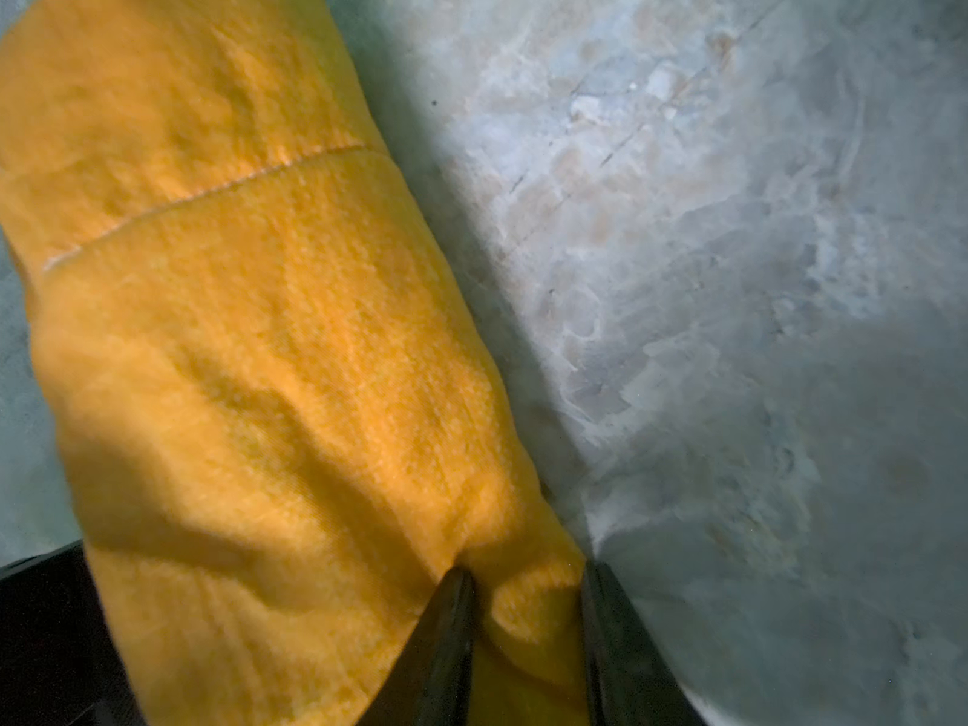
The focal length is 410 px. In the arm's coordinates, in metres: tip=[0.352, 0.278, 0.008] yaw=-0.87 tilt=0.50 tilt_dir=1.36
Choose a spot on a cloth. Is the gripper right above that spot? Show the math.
Cloth: at (274, 346)
Where the gripper would land: (516, 591)
Offset right in the picture ≈ -0.047 m
Offset up in the picture ≈ 0.053 m
Picture right, in the arm's axes = (cos(yaw), sin(yaw)) = (cos(-0.87), sin(-0.87)) = (0.645, -0.764)
Picture up, in the arm's axes = (-sin(yaw), cos(yaw)) = (0.764, 0.645)
Move = offset right × picture right + offset up × picture up = -0.047 × (0.645, -0.764) + 0.053 × (0.764, 0.645) = (0.010, 0.070) m
New position = tip + move = (0.352, 0.278) + (0.010, 0.070) = (0.362, 0.348) m
Distance to move = √(0.010² + 0.070²) = 0.071 m
Lined up (within 0.02 m)? 0.071 ≥ 0.02, so no
